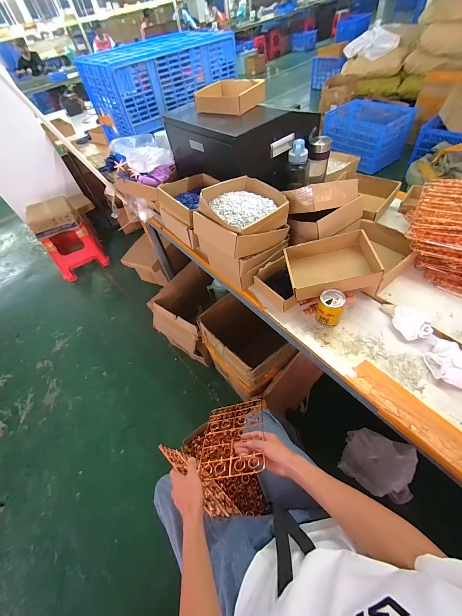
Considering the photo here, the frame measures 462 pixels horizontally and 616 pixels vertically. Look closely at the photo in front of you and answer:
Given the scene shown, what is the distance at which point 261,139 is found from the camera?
31.66 inches

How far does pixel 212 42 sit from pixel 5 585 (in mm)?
2270

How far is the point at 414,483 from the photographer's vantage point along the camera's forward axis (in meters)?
0.893

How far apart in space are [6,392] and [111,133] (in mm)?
1489

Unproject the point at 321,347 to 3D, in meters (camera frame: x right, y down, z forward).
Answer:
(0.230, 0.099, 0.640)

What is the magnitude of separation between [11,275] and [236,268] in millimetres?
2084

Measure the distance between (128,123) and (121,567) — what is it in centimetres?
174.9

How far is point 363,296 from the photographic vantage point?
0.706 meters

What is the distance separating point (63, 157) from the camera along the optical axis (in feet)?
6.029

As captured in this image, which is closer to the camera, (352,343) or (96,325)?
(352,343)

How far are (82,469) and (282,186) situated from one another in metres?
1.434

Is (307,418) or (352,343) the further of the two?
(307,418)

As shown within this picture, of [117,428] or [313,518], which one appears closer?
[313,518]

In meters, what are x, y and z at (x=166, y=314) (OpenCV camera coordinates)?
(-0.304, 0.031, 1.198)

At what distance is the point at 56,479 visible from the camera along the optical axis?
1117 millimetres

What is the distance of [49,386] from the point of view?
4.544ft

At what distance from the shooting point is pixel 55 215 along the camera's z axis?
158.9cm

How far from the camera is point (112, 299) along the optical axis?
1743 millimetres

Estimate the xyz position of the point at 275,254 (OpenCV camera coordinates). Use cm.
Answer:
(13.3, -15.9, 75.7)

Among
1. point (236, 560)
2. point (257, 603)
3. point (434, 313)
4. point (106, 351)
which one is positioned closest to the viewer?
point (257, 603)

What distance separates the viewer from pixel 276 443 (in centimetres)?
59.2

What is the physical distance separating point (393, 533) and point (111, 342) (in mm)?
1522

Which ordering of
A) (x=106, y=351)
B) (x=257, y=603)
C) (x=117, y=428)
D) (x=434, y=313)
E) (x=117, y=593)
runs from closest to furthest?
1. (x=257, y=603)
2. (x=434, y=313)
3. (x=117, y=593)
4. (x=117, y=428)
5. (x=106, y=351)
